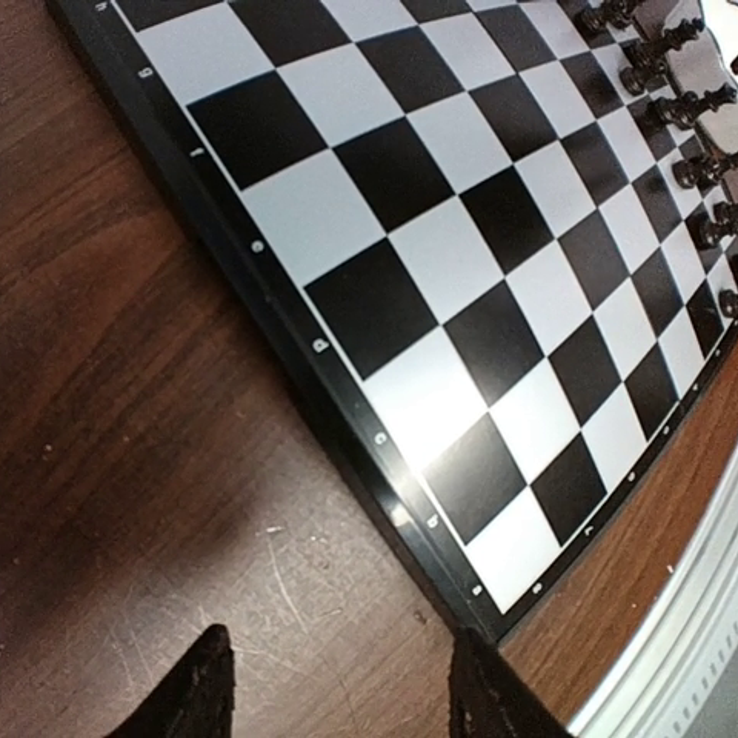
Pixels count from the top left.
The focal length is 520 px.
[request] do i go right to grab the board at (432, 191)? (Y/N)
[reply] Y
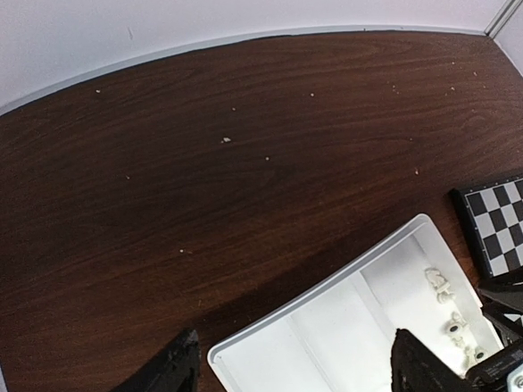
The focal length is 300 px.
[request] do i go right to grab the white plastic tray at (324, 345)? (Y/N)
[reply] Y
